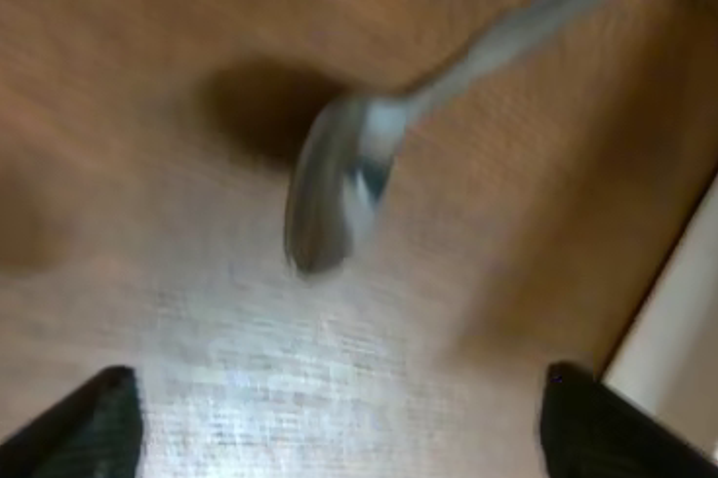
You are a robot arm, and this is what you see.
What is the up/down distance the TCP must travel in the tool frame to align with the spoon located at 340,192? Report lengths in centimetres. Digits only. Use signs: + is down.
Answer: -2.1
